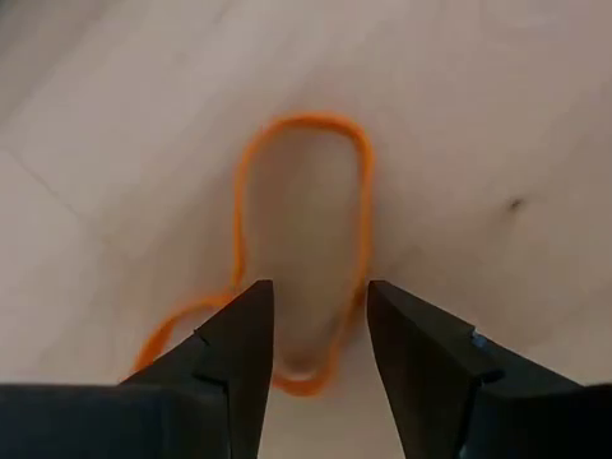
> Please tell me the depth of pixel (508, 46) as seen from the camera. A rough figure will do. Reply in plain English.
It's about 10 cm away.
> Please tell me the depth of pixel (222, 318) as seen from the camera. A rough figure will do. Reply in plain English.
It's about 8 cm away.
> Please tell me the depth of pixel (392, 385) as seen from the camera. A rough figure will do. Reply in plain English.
It's about 10 cm away.
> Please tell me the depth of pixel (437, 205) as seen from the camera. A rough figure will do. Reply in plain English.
It's about 11 cm away.
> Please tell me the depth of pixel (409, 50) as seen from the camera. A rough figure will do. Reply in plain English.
It's about 10 cm away.
